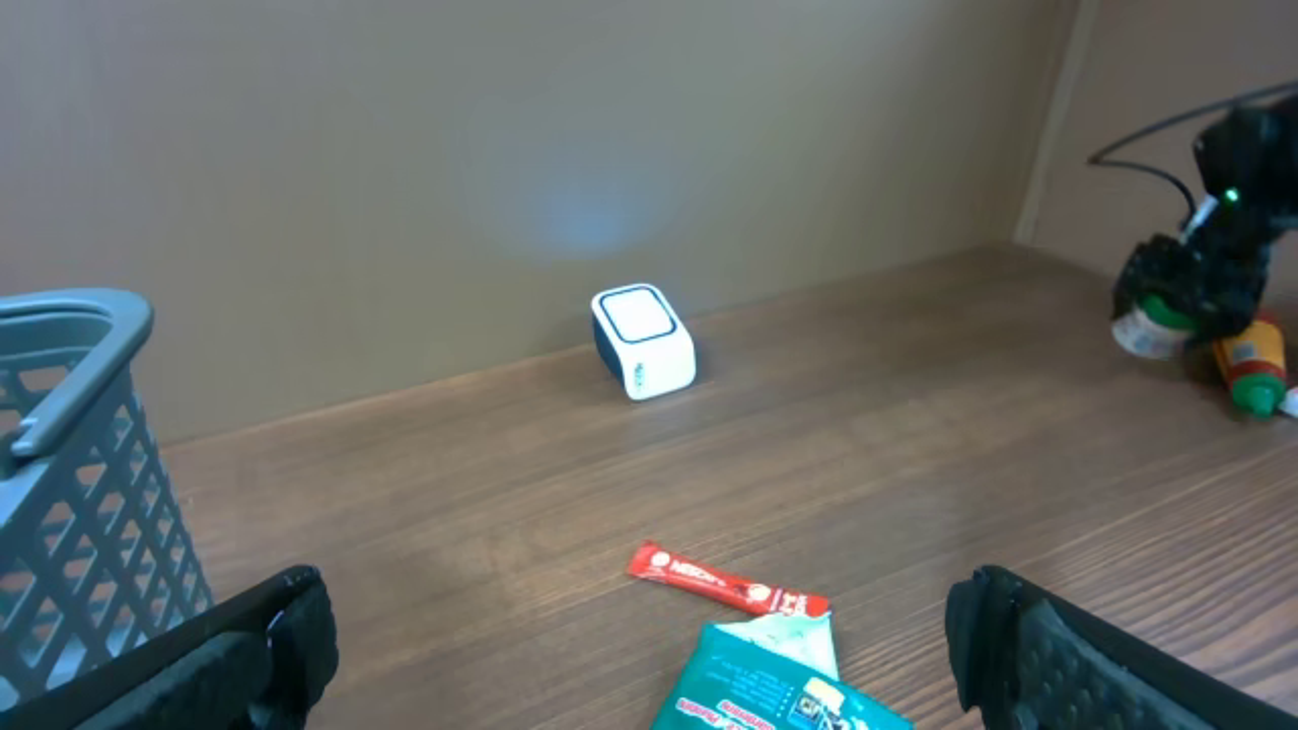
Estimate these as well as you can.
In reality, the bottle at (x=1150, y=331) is 67 mm wide.
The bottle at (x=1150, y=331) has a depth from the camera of 672 mm.
